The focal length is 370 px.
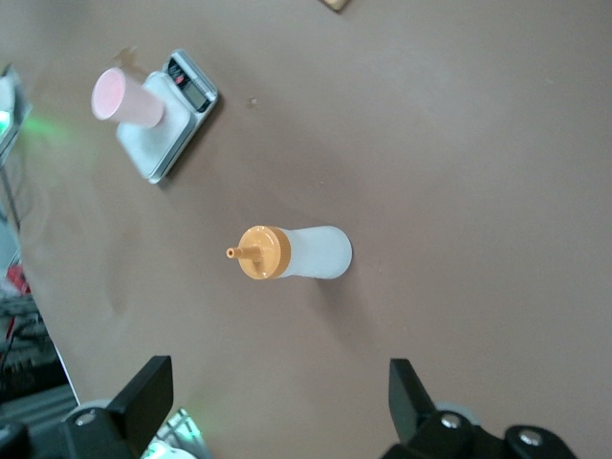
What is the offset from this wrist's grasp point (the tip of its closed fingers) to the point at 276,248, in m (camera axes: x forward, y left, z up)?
(0.186, 0.019, 0.044)

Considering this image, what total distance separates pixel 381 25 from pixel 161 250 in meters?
0.504

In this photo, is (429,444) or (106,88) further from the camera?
(106,88)

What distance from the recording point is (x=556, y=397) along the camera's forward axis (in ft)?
1.204

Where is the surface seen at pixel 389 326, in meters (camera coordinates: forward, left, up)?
(0.453, -0.100, -0.117)

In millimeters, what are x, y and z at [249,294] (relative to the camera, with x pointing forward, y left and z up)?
(562, 90, -96)

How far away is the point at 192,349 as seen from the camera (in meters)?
0.614

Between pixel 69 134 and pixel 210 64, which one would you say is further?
pixel 69 134

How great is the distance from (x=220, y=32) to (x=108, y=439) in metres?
0.659

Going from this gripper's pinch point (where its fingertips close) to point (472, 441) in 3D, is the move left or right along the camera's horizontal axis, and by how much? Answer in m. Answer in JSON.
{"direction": "right", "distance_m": 0.055}

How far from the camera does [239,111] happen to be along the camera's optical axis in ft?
1.934

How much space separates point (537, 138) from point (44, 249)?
99.1 cm

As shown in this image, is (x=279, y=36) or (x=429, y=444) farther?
(x=279, y=36)

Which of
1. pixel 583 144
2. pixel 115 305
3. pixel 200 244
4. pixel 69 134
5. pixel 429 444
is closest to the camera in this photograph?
pixel 429 444

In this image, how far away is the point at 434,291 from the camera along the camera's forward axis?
1.410 feet

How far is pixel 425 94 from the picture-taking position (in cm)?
44.6

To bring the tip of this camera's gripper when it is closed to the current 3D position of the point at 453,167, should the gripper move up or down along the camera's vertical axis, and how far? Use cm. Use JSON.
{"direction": "up", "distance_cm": 13.3}

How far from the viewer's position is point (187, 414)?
61.4 cm

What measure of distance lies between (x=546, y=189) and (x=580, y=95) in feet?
0.326

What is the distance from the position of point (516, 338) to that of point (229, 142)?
480 millimetres

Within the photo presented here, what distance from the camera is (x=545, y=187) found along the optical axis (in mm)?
381

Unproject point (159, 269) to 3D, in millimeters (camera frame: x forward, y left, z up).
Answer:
(663, 268, -69)

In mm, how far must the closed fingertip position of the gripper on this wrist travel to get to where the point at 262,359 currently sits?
406

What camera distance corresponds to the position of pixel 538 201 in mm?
383

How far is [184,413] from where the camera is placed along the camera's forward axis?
0.618 meters

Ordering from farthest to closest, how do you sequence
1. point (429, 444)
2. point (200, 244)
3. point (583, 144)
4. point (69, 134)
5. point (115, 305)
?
1. point (69, 134)
2. point (115, 305)
3. point (200, 244)
4. point (583, 144)
5. point (429, 444)

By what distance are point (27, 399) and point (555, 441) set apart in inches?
68.39
